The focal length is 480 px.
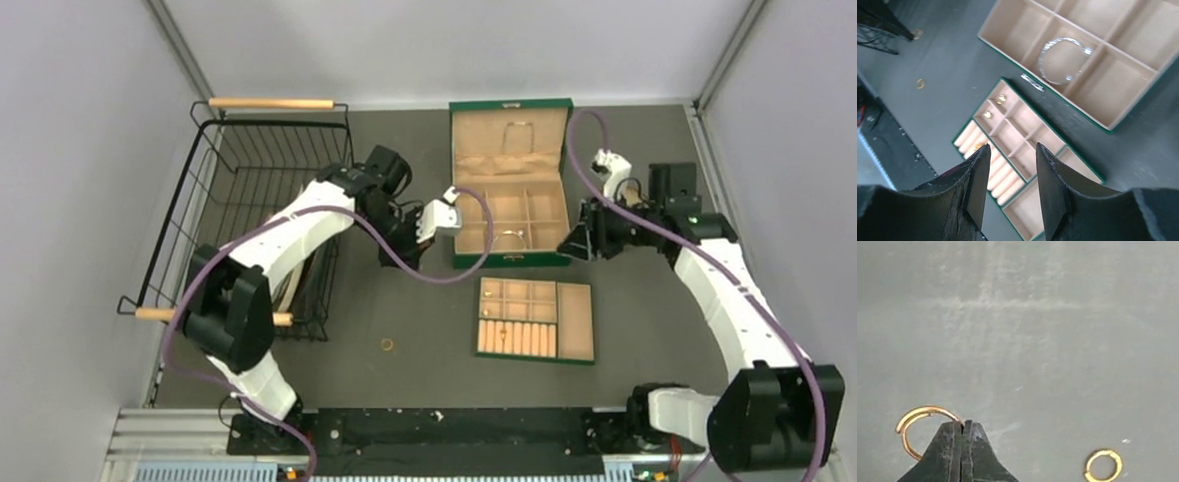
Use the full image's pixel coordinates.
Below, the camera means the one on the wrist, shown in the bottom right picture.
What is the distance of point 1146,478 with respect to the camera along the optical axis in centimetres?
29.3

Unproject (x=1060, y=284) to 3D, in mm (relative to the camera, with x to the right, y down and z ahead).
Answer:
(21, -39, 253)

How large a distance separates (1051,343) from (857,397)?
4.14 inches

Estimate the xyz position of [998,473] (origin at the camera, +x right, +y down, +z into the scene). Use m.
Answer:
(-0.004, 0.024, 0.101)

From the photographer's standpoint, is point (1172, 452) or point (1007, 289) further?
point (1172, 452)

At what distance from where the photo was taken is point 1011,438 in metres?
0.265

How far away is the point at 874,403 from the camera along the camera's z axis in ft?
0.788

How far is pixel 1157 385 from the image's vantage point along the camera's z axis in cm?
28.1

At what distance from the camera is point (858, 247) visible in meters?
0.222

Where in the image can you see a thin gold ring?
(918,427)

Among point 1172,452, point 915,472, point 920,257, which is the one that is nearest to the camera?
point 915,472

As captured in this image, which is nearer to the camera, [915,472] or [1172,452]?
[915,472]

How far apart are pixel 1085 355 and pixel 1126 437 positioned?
56 millimetres

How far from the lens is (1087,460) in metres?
0.279

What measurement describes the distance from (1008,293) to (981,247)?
0.087 ft

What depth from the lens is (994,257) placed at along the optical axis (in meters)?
0.240

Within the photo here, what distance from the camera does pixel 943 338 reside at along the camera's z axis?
0.243 m

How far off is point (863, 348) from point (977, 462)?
0.146 metres
